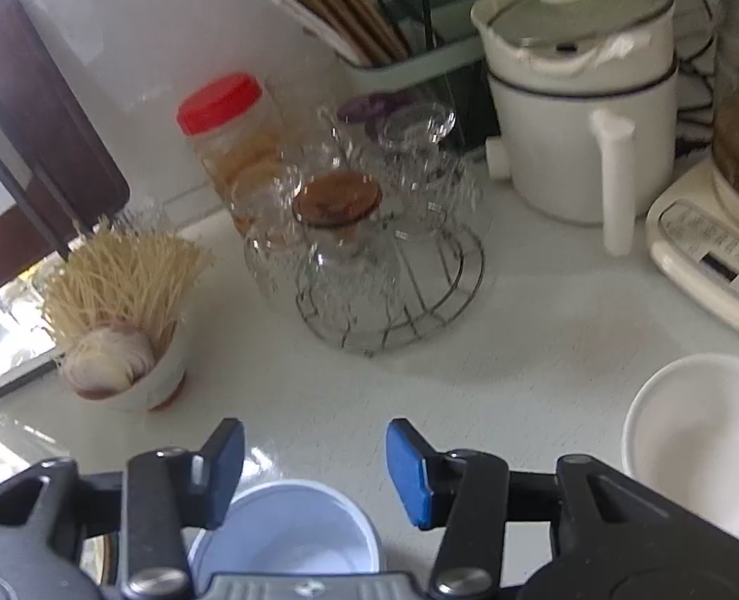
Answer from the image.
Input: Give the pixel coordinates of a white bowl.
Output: (717,445)
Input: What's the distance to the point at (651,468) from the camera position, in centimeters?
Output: ~27.4 centimetres
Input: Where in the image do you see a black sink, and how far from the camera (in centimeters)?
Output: Can't see any black sink
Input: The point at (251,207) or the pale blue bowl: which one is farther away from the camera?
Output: The point at (251,207)
